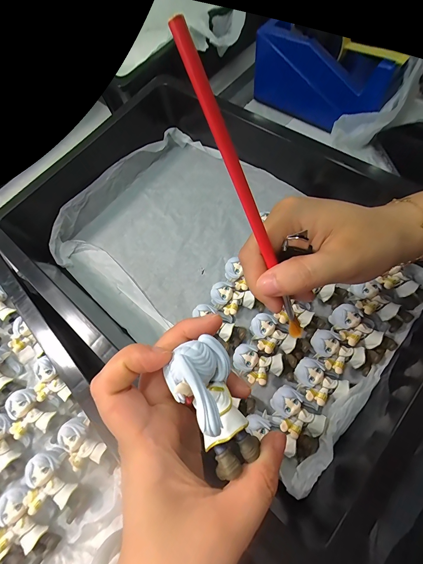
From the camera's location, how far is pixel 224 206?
0.373 meters

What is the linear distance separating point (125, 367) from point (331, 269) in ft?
0.361

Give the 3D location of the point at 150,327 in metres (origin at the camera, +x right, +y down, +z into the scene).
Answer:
(-0.073, 0.054, 0.318)

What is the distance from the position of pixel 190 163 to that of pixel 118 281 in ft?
0.689

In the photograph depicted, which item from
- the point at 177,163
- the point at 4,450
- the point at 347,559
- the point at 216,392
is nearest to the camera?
the point at 216,392

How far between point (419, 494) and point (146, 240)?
0.427 meters

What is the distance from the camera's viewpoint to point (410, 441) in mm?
182

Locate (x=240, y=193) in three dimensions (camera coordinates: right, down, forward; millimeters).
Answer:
(14, -43, 131)

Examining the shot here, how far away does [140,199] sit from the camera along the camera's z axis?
1.301ft

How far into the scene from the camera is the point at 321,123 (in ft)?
1.275

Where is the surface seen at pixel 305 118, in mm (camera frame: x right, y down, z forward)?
(141, -244, 398)

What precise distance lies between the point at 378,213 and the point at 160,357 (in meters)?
0.145

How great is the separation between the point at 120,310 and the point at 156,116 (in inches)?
11.21

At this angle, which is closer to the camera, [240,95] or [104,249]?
[104,249]

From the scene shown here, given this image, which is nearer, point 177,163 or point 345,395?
point 345,395

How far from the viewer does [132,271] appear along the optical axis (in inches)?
13.93

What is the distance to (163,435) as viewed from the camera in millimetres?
123

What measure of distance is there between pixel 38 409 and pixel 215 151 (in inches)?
14.81

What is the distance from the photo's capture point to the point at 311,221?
0.147 meters

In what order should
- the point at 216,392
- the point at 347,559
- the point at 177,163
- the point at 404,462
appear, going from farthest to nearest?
the point at 177,163 → the point at 347,559 → the point at 404,462 → the point at 216,392

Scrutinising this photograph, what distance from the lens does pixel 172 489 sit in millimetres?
112

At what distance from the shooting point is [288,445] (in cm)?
24.0

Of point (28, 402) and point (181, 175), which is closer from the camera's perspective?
point (28, 402)
